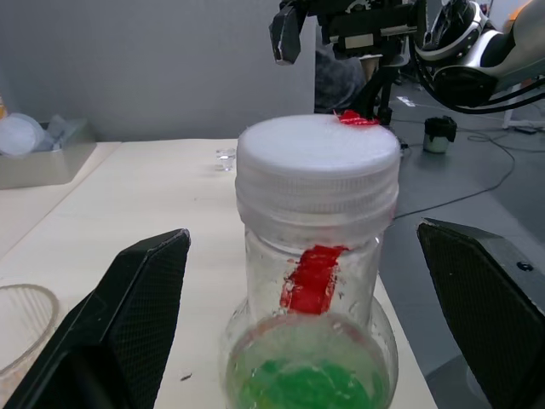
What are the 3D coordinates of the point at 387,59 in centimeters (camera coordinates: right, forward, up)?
(7.9, 23.0, 10.0)

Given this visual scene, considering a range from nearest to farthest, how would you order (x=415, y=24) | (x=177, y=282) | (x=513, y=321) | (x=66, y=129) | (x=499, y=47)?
(x=513, y=321)
(x=177, y=282)
(x=415, y=24)
(x=499, y=47)
(x=66, y=129)

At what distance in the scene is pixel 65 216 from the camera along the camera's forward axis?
1.393 feet

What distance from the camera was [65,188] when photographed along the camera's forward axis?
491 millimetres

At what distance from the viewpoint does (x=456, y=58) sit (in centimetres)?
34.0

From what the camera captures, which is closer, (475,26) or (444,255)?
(444,255)

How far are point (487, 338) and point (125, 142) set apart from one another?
69.5 cm

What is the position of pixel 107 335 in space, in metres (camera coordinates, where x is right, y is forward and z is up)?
(-0.028, 0.057, -0.023)

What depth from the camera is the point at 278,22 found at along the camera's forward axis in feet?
0.67

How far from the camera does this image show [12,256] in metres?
0.35

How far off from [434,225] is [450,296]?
0.061 feet

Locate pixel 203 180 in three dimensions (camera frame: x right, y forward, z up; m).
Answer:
(-0.105, 0.508, 0.035)

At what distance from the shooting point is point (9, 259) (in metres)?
0.35

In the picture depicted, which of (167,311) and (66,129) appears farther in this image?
(66,129)

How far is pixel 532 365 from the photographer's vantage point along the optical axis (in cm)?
5.9

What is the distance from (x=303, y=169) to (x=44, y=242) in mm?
410

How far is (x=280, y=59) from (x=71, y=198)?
0.40m

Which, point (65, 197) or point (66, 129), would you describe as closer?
point (65, 197)

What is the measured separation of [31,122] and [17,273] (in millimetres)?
250

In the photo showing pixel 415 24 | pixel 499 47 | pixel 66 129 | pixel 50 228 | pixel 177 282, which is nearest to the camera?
pixel 177 282

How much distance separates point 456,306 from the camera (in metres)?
0.08

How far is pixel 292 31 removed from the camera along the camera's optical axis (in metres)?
0.21
